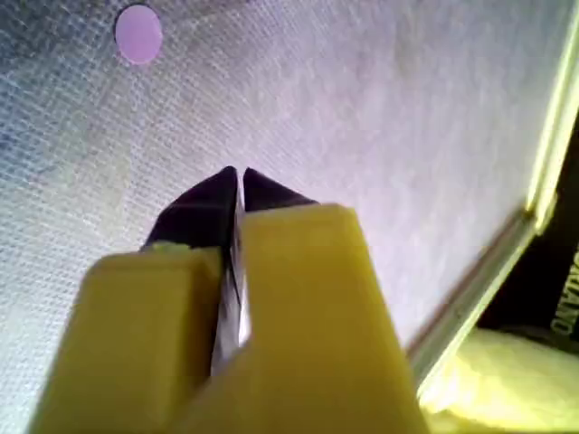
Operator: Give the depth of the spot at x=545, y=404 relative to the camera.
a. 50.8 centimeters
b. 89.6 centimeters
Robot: a. 50.8 centimeters
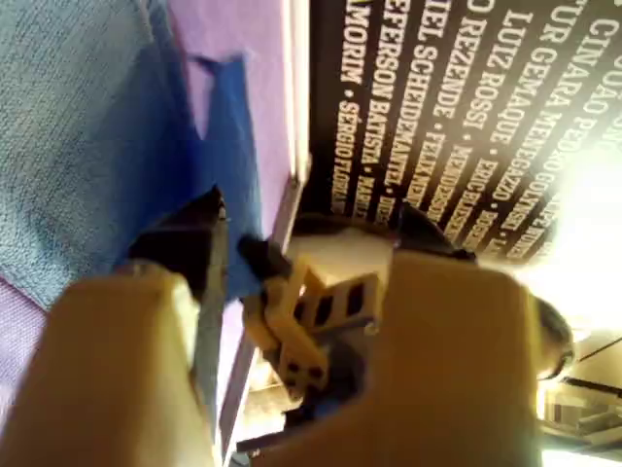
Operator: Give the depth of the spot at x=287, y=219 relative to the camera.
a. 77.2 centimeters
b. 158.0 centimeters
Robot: a. 77.2 centimeters
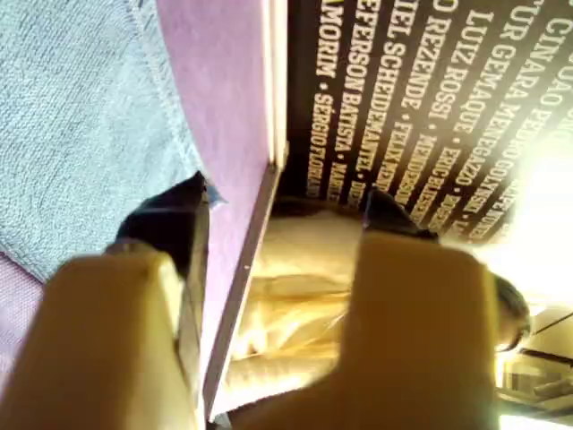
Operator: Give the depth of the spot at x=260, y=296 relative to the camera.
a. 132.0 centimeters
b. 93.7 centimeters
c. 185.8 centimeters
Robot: b. 93.7 centimeters
